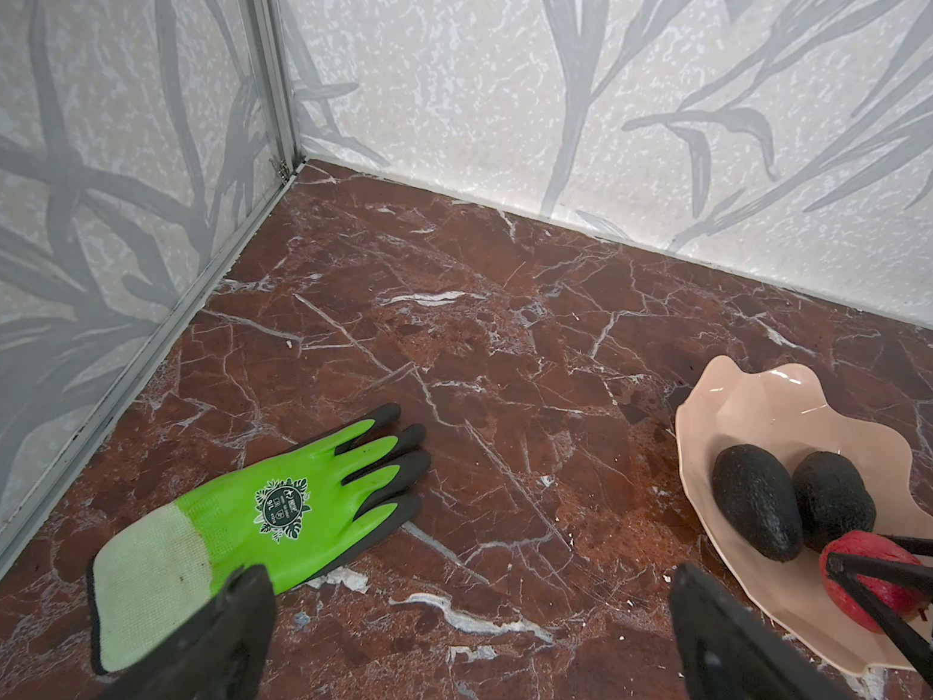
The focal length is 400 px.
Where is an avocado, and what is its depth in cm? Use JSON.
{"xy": [755, 496], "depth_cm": 34.7}
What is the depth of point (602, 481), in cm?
38.4
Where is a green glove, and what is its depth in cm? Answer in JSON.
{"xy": [295, 513], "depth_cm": 30.8}
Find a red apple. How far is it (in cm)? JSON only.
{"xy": [863, 543], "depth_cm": 29.2}
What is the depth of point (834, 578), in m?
0.288
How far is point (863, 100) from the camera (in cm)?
45.5
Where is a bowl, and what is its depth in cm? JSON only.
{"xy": [770, 411], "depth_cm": 42.4}
